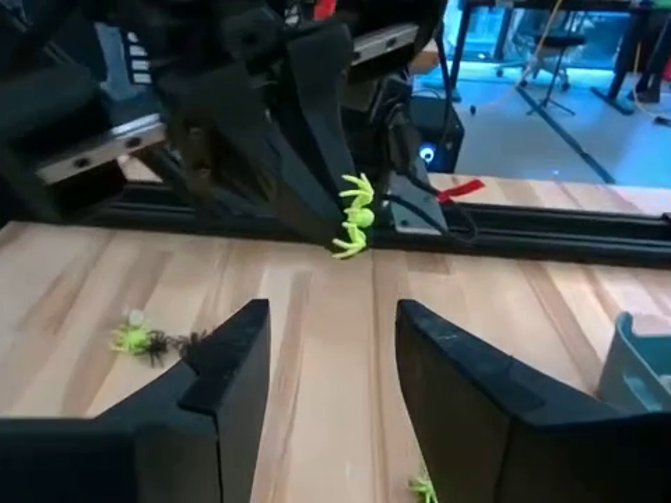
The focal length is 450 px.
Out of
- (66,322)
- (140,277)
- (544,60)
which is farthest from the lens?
(544,60)

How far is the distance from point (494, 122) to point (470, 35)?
1.03 m

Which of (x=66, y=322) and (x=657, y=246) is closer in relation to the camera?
(x=66, y=322)

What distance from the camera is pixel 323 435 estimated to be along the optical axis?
277 millimetres

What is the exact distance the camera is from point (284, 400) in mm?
296

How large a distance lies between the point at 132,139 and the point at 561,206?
0.51 meters

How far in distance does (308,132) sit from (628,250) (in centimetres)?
40.5

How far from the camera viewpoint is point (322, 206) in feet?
0.51

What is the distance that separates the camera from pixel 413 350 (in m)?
0.09

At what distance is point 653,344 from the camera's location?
319mm

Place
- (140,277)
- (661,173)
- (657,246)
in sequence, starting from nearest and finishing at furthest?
(140,277) < (657,246) < (661,173)

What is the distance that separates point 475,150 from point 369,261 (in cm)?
263.2

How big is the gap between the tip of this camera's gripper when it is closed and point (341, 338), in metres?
0.24

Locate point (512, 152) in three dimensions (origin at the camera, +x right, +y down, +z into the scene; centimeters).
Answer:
(107.7, -60.6, 286.2)

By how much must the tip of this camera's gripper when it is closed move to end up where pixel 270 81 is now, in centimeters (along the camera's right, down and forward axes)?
(-2.8, -8.4, 6.7)

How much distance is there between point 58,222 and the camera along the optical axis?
0.551 ft

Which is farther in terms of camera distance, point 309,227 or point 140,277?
point 140,277

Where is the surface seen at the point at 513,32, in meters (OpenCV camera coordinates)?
(1.462, -1.805, 3.824)

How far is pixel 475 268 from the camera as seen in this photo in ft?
1.42

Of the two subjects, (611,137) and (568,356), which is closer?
(568,356)

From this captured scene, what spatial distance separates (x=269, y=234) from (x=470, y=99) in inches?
141.47

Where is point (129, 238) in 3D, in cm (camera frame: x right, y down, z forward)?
(-20.6, -1.3, 43.7)

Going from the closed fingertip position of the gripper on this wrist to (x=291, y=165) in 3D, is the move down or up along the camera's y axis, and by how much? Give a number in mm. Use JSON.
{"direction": "up", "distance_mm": 47}

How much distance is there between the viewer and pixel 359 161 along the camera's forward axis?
16.26 inches

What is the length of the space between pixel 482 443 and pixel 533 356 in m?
0.31

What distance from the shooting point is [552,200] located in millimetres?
558

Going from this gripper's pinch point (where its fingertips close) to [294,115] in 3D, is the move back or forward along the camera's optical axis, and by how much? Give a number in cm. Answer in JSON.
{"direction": "forward", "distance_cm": 6.0}
